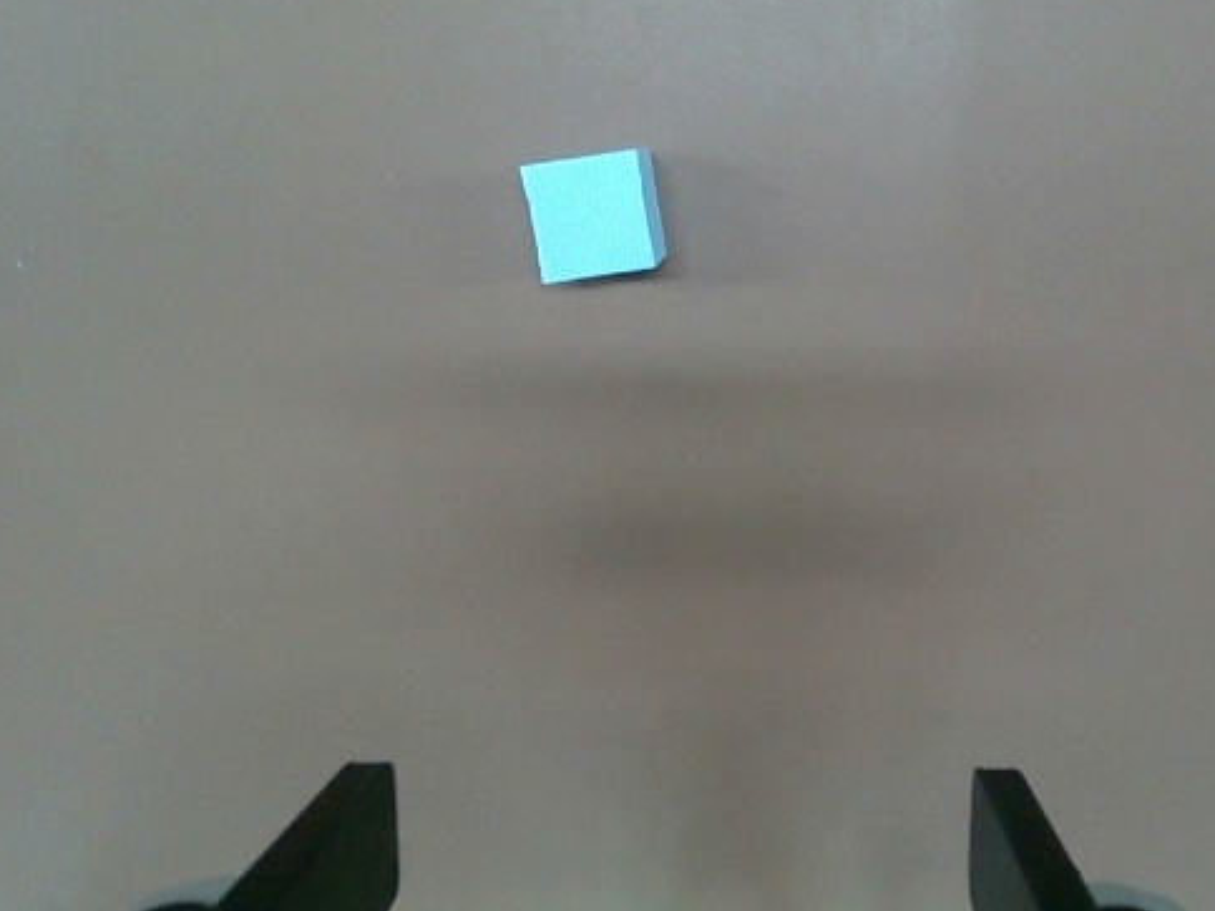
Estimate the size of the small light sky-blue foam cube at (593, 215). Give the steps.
Actual span ~ 6.5 cm
Edges: (534, 225), (658, 206)
Span in the image = sqrt((658 - 534)**2 + (225 - 206)**2) = 125 px
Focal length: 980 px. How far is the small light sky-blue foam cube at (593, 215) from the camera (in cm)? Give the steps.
Depth = focal length * actual span / span in the image = 980 * 6.5 / 125 = 51.0 cm
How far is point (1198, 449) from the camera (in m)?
0.58
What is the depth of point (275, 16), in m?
0.52
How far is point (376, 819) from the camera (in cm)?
14.3
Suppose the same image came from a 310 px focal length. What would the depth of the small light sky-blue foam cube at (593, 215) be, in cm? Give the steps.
Depth = focal length * actual span / span in the image = 310 * 6.5 / 125 = 16.1 cm
